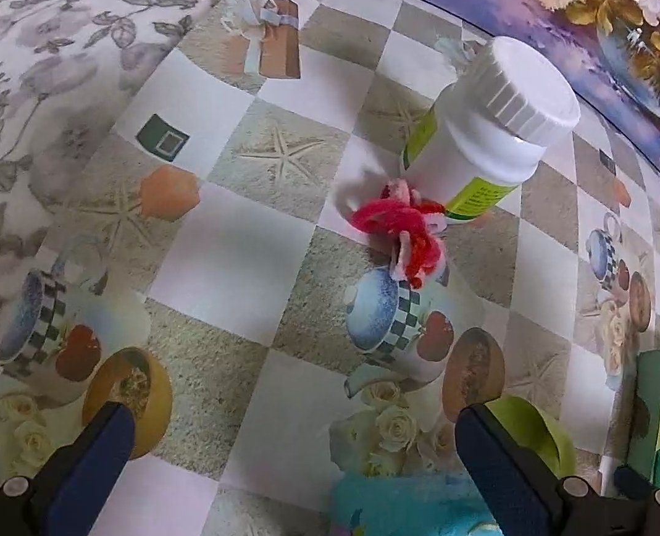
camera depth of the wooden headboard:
No wooden headboard in this image
white bottle pixel:
492,133
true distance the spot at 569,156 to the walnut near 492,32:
Not visible
